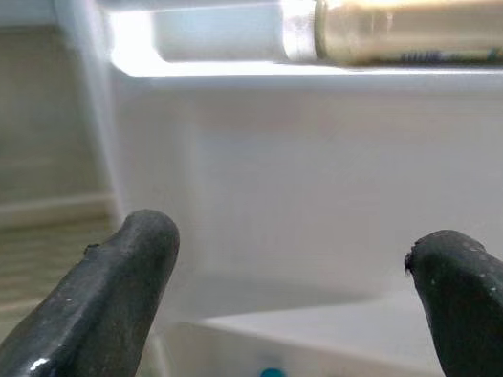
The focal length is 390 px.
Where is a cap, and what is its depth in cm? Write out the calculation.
Location: (296, 37)
Edge pixels: (282, 31), (314, 30)
Apparent size = √((314 − 282)² + (31 − 30)²) = 32 px
Physical size ≈ 1.6 cm
Distance from the camera = focal length × physical size / apparent size = 390 × 1.6 / 32 = 19.5 cm
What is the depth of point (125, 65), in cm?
22.5
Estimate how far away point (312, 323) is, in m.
0.324
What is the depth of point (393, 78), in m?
0.174
